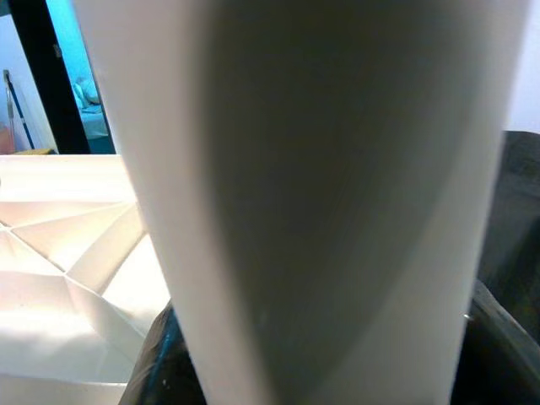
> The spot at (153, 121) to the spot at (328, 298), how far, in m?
I get 0.04 m.
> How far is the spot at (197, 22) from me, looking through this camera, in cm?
I'd estimate 4 cm.
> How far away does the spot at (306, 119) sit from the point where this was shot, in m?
Its depth is about 0.04 m.
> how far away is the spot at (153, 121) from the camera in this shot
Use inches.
That's 2 in.
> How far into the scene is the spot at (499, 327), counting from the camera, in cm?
That's 6 cm.
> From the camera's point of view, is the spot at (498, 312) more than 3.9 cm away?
yes
